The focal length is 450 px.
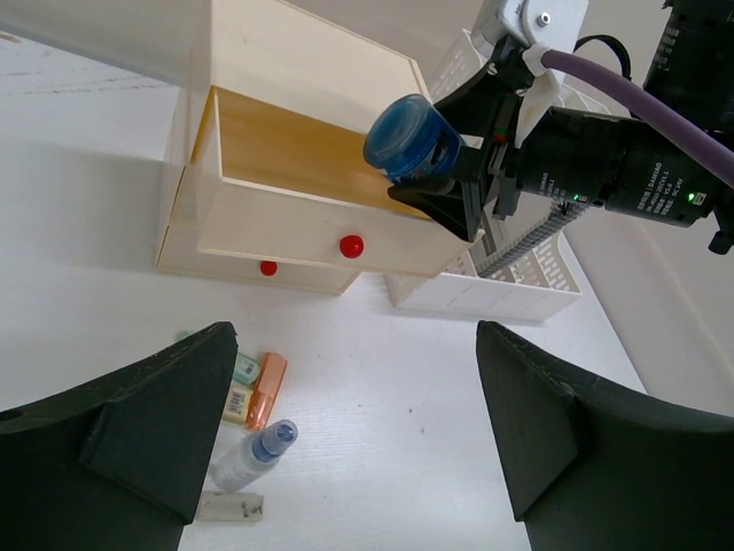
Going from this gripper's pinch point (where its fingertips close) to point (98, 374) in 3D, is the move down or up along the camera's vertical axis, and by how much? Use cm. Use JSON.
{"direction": "down", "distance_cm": 6.6}

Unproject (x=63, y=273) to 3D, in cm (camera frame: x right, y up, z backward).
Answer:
(-29.4, 0.8, -42.5)

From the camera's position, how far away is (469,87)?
309 mm

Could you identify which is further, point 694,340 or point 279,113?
point 694,340

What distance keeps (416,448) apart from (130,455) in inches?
18.67

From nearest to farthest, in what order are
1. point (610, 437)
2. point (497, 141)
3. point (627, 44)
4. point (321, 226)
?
point (610, 437), point (497, 141), point (321, 226), point (627, 44)

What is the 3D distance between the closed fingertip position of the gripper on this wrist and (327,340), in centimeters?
39.6

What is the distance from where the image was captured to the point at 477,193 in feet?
0.898

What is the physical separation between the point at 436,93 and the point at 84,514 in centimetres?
61.9

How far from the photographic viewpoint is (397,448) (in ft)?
1.662

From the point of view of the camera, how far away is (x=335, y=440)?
0.474 metres

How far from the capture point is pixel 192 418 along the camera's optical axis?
0.113 metres

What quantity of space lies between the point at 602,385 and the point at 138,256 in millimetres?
486

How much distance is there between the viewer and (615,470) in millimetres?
64

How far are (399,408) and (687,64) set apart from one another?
1.404 feet

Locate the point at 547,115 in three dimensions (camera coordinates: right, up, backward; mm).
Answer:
(107, 101, -269)

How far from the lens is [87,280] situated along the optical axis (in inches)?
17.06

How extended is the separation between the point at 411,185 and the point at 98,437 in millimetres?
268

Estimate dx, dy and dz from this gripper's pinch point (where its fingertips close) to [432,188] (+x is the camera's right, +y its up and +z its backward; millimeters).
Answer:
(48, 79, -153)

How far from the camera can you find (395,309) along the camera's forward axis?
0.624 metres

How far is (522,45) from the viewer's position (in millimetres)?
220

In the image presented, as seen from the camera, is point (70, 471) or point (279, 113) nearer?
point (70, 471)

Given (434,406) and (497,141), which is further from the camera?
(434,406)

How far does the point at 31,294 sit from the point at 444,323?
19.38 inches

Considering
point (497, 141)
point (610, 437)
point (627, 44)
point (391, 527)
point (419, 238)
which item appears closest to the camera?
point (610, 437)

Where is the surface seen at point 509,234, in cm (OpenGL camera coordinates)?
(19.4, 6.6, -62.2)

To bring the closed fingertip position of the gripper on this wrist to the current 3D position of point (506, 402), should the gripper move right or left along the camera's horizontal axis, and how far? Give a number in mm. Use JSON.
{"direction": "right", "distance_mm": 41}
